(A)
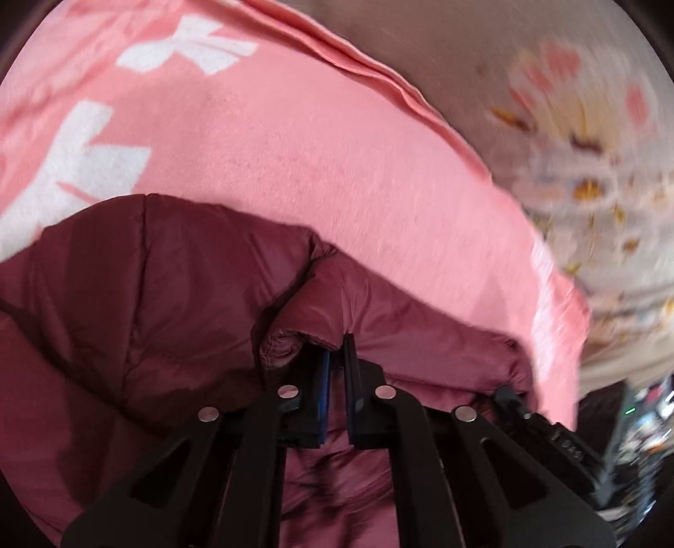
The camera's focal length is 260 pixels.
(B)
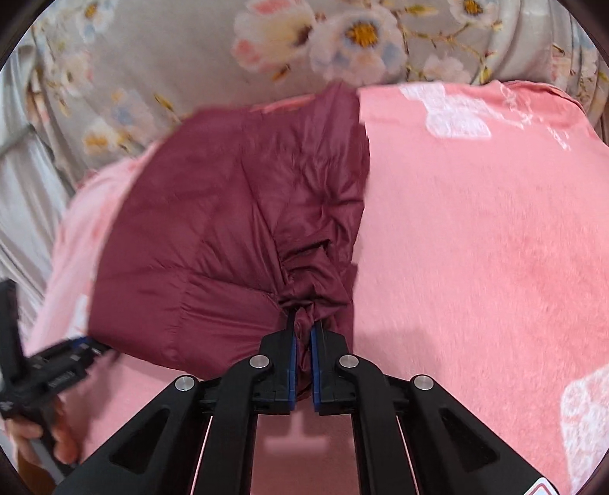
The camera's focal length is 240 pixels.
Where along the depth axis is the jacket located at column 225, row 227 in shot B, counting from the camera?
The camera is 0.142 metres from the jacket located at column 225, row 227 in shot B.

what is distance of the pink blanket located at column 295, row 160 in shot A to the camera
0.146 metres or so.

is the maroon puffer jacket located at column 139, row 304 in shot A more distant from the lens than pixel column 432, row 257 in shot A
no

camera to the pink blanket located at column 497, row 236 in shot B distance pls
About 0.148 metres.

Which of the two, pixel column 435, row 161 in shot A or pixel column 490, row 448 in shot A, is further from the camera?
The farther one is pixel column 435, row 161 in shot A.

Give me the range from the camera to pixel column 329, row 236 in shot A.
Around 0.147 metres.

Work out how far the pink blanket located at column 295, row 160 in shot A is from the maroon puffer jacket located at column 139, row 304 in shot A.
Approximately 0.117 metres.

